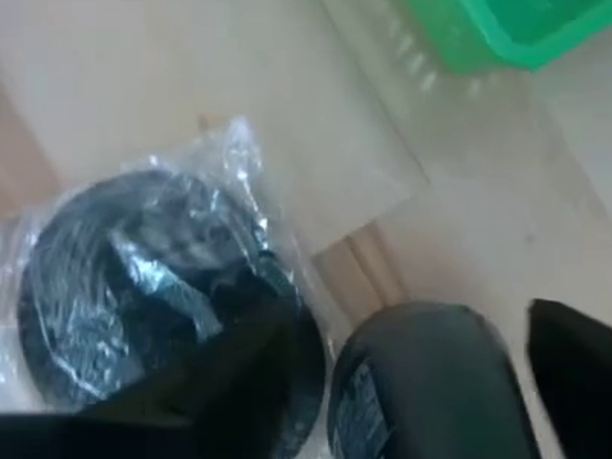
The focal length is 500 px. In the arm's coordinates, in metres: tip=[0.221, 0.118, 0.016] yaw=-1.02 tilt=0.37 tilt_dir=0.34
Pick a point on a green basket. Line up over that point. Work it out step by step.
Green basket: at (505, 6)
Where the gripper would land: (393, 293)
Gap right in the image ≈ 0.032 m
Gap up in the image ≈ 0.083 m
Image right, in the arm's axes = (cos(yaw), sin(yaw)) = (cos(-1.02), sin(-1.02)) = (0.523, -0.852)
Image up, in the arm's axes = (-sin(yaw), cos(yaw)) = (0.852, 0.523)
Move = gap right · image right + gap up · image up = 0.032 · (0.523, -0.852) + 0.083 · (0.852, 0.523) = (0.087, 0.016) m
New position = tip + move = (0.221, 0.118) + (0.087, 0.016) = (0.308, 0.134) m
Length of the move = √(0.087² + 0.016²) = 0.088 m
Already lined up (within 0.02 m)? 0.088 ≥ 0.02, so no
